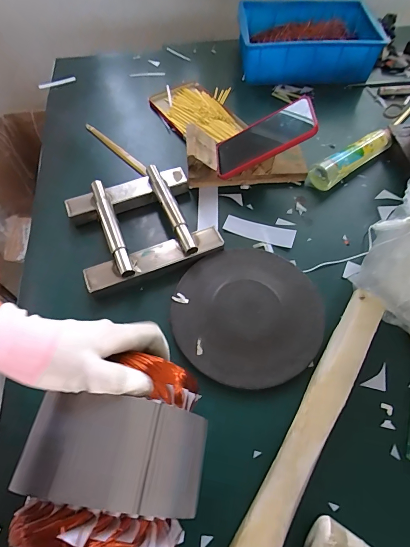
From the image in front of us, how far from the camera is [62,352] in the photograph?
0.818ft

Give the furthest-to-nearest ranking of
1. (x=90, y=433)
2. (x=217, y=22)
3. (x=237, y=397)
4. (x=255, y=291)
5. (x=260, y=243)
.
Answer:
(x=217, y=22) → (x=260, y=243) → (x=255, y=291) → (x=237, y=397) → (x=90, y=433)

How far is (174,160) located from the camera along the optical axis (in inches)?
24.74

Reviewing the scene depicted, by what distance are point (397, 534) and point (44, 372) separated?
0.358m

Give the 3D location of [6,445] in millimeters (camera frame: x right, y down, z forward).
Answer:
(-216, 187, 366)

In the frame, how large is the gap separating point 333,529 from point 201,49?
90.5 centimetres

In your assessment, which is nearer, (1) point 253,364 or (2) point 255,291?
(1) point 253,364

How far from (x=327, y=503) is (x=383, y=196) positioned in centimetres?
46.0

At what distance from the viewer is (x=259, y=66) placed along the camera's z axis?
693 mm

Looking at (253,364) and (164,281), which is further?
(164,281)

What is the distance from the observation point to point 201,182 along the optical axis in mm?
565

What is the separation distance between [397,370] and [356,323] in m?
0.076

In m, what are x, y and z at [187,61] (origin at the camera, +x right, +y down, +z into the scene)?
(-0.041, -0.500, 0.792)

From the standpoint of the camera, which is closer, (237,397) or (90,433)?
(90,433)

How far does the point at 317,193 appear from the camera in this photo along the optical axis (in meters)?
0.571

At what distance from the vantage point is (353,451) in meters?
0.367

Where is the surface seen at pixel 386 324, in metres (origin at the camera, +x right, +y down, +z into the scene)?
(0.240, 0.068, 0.443)

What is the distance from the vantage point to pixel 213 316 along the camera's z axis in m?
0.441

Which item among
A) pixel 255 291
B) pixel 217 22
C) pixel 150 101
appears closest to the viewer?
pixel 255 291

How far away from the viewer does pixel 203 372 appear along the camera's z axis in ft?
1.312

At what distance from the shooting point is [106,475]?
0.228 meters

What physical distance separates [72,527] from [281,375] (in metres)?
0.252

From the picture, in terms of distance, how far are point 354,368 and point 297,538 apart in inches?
7.00
